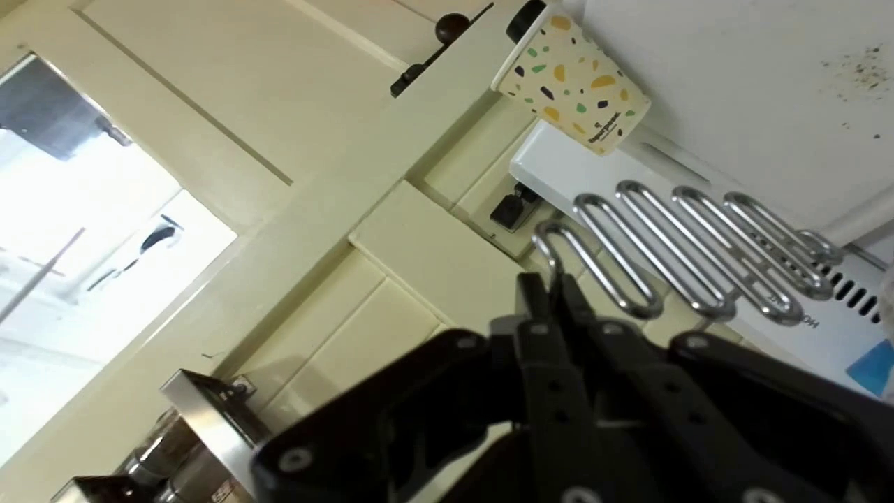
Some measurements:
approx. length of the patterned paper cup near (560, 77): 11.4 centimetres
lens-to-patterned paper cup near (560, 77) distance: 39.8 centimetres
